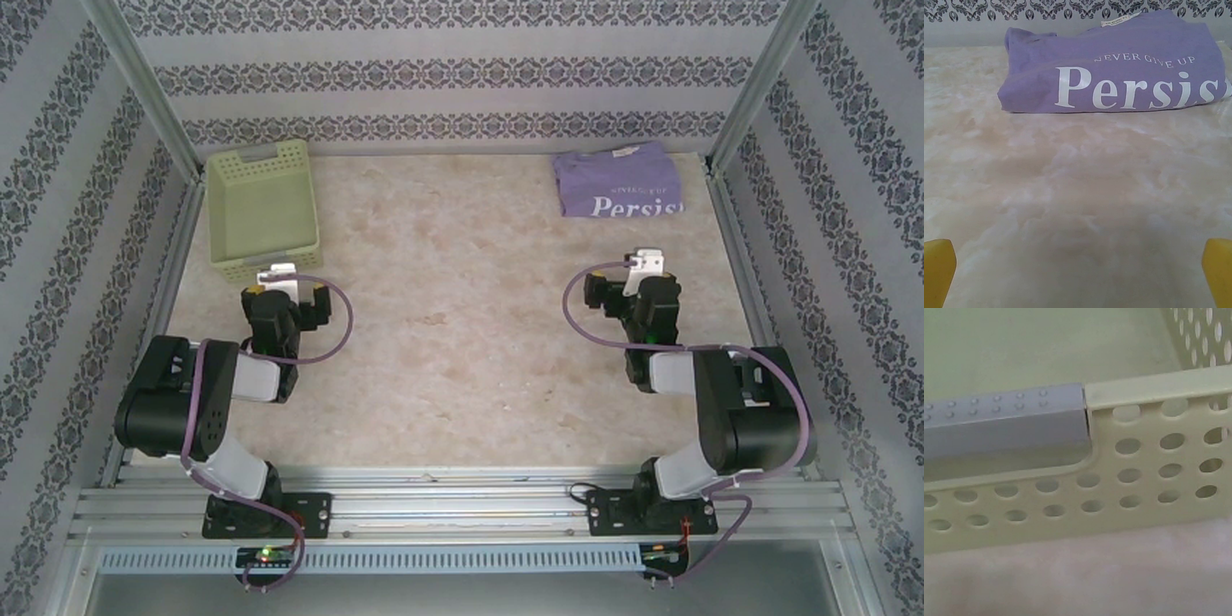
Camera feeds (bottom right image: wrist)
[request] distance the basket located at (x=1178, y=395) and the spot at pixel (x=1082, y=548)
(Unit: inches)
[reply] 3.5 in
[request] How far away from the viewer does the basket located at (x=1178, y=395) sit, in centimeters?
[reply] 12.2 cm
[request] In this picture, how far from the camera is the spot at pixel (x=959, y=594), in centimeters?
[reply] 18.1 cm
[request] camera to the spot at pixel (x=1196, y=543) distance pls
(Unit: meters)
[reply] 0.182 m
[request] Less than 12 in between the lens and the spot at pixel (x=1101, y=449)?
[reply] yes
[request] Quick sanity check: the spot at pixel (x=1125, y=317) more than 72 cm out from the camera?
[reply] no
